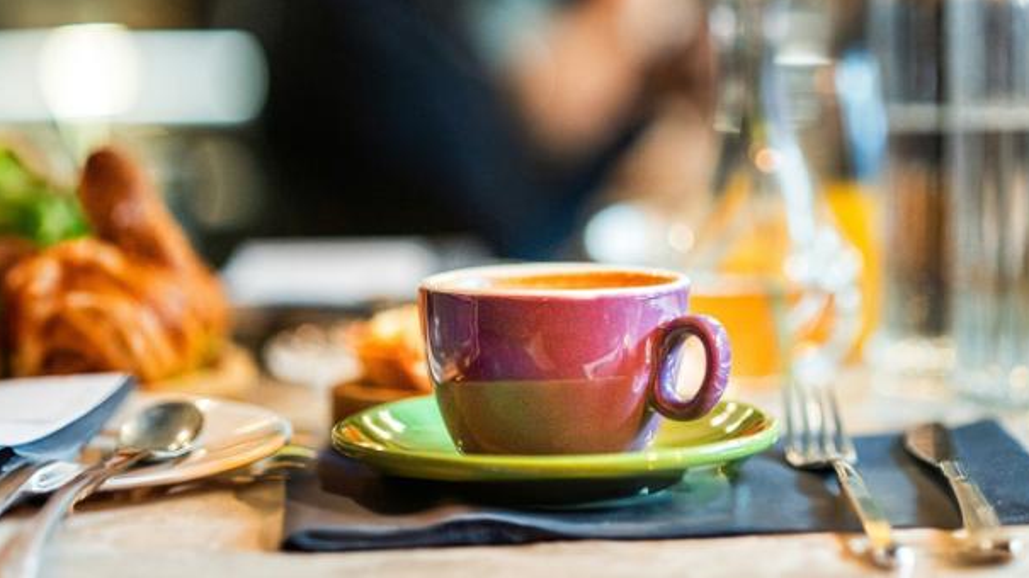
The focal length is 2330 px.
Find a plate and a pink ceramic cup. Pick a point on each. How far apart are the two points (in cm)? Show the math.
Plate: pixel (439, 458), depth ≈ 78.0 cm
Pink ceramic cup: pixel (565, 356), depth ≈ 81.2 cm
Offset across the image ≈ 5.3 cm
Depth offset = 81.2 - 78.0 = 3.2 cm
Straight-line distance = √(offset across the image² + depth offset²) = √(5.3² + 3.2²) = 6.2 cm
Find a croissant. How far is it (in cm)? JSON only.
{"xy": [114, 288], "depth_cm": 106.9}
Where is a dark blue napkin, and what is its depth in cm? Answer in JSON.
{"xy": [677, 510], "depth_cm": 78.6}
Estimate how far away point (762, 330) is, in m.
1.093
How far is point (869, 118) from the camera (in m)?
1.183
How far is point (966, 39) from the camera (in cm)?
107.3
